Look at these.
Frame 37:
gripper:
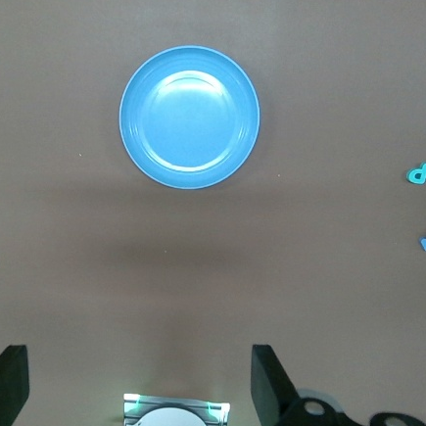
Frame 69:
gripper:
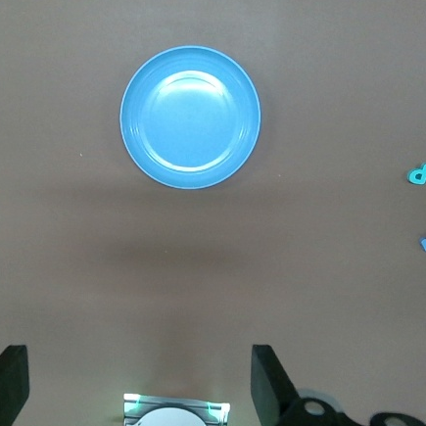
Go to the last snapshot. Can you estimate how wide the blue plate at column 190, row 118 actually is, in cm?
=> Approximately 19.8 cm
